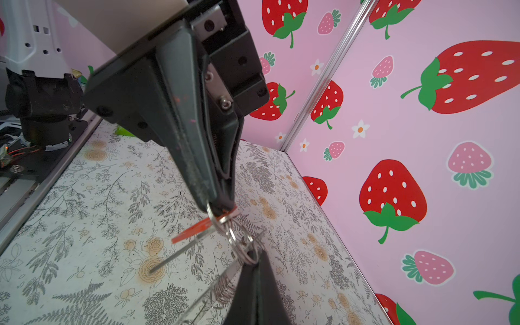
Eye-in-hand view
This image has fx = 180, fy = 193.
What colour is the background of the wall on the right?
The wall's background is light pink.

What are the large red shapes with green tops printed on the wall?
Strawberries

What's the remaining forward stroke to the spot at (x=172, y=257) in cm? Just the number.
15.4

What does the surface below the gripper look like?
It is a pale surface covered with a printed pattern of leafy plants and small flowers.

